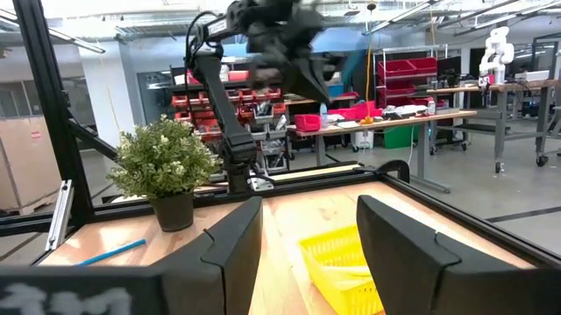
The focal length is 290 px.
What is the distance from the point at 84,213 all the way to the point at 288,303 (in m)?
0.545

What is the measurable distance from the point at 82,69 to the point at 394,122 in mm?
4898

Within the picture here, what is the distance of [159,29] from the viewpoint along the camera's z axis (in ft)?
15.654

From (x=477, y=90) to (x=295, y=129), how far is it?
247.5cm

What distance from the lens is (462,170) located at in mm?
3414

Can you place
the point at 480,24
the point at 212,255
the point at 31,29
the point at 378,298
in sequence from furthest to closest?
1. the point at 480,24
2. the point at 31,29
3. the point at 378,298
4. the point at 212,255

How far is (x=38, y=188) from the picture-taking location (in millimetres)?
3295

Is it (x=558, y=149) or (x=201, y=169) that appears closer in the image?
(x=201, y=169)

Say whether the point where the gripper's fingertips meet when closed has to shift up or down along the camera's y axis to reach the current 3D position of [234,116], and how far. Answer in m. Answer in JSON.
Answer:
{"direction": "up", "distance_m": 0.121}

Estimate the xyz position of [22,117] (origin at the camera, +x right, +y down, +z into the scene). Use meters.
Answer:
(-2.978, -0.470, 3.201)

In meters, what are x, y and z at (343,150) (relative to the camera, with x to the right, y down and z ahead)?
(1.051, -0.132, 4.857)

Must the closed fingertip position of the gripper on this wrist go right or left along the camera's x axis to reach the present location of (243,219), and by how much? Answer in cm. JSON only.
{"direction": "left", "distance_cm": 2.2}

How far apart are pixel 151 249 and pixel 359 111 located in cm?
247.9

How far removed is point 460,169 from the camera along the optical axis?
136.14 inches

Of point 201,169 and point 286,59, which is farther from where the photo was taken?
point 201,169

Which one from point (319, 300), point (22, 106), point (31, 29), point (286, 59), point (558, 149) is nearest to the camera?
point (319, 300)

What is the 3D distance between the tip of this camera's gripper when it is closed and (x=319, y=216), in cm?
47.7

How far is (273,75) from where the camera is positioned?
0.438 m

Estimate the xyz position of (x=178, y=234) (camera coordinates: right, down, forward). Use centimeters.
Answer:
(-20.2, 14.7, 54.9)

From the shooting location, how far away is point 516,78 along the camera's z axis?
3194 millimetres

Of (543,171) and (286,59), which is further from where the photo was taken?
(543,171)

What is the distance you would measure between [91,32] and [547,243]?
605.8 cm

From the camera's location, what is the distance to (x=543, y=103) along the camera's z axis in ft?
10.670

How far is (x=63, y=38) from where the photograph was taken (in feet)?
14.504

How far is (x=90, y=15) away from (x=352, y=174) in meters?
5.054

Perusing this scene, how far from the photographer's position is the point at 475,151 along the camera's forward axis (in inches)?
163.56

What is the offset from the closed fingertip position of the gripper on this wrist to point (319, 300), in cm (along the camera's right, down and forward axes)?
(3.5, 15.3, 22.9)
